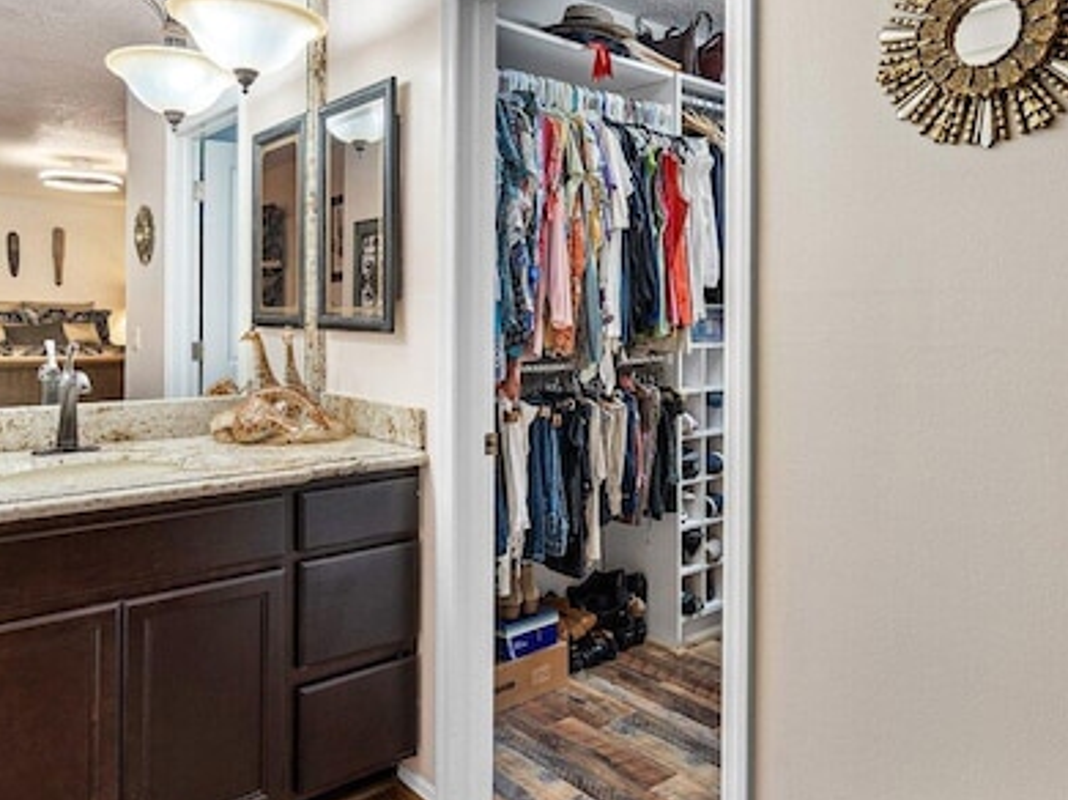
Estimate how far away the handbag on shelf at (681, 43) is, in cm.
343.0
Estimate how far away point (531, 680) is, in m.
2.86
